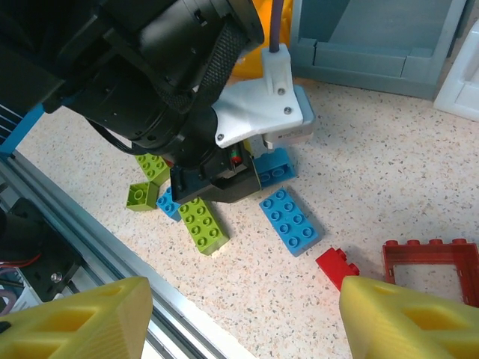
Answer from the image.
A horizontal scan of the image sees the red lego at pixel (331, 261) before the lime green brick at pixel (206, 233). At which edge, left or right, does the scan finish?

left

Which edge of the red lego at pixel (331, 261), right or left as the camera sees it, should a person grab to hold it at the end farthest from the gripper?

right

